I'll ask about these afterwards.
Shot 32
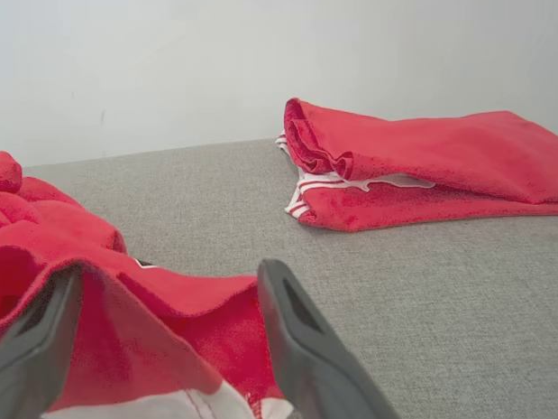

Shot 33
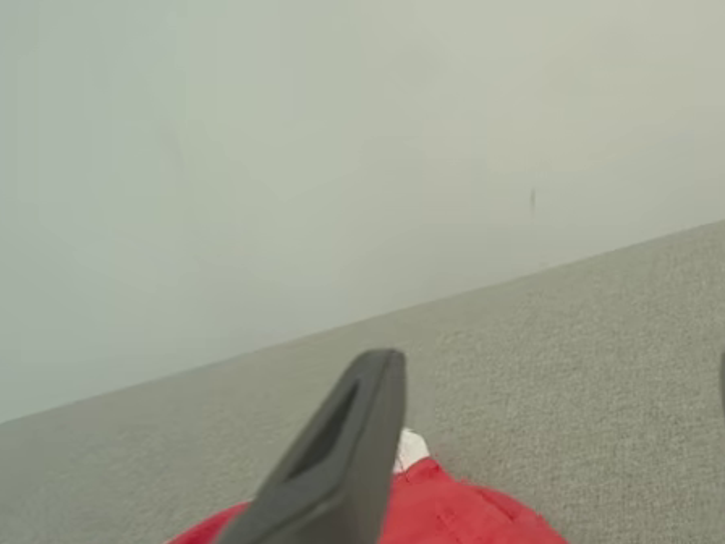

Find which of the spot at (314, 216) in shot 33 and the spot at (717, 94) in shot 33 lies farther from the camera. spot at (314, 216) in shot 33
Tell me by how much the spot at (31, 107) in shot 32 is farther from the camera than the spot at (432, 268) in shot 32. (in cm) 29.9
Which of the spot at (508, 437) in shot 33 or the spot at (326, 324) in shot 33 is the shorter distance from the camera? spot at (508, 437) in shot 33
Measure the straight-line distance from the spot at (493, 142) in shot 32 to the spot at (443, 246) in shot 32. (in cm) 10.2
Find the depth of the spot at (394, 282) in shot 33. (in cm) 70.8
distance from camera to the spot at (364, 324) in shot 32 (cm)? 23.2
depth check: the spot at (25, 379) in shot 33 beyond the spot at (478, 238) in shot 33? yes
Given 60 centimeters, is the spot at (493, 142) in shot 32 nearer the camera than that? yes
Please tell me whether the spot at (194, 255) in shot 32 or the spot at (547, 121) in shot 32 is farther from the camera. spot at (547, 121) in shot 32
